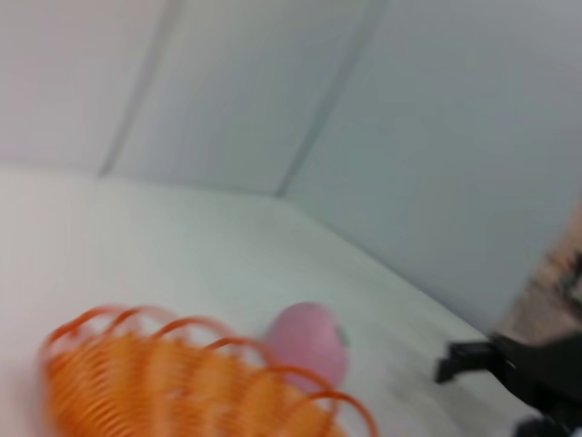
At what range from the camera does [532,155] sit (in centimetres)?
82.4

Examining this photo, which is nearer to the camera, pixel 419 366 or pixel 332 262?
pixel 419 366

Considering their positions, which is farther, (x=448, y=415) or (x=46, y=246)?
(x=448, y=415)

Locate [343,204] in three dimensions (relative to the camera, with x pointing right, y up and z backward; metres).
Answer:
(0.099, 0.028, -0.946)

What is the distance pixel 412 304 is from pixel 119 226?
0.448 m

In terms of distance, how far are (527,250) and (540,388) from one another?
0.455 metres

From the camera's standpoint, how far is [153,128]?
0.619m

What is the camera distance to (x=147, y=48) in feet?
1.804

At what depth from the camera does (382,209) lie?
0.918 meters

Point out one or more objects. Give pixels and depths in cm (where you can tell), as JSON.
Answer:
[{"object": "peach", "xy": [309, 340], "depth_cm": 38.0}, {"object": "basket", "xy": [183, 382]}]

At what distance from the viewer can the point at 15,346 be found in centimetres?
28.2

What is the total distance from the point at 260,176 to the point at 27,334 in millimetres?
602

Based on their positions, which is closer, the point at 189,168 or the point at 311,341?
the point at 311,341

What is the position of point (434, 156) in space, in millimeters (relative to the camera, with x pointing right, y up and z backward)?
(236, 103, -881)

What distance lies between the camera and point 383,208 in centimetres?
91.7

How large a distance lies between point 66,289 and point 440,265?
65.6cm

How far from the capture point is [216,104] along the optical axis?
0.685 meters

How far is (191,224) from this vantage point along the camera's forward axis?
0.572 metres
